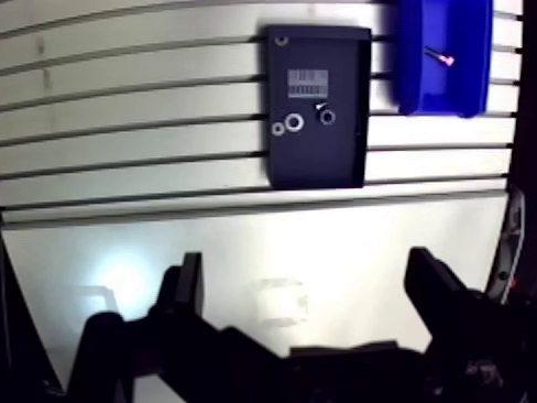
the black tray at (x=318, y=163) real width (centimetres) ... 13.5
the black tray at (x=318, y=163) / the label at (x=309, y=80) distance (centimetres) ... 11.2
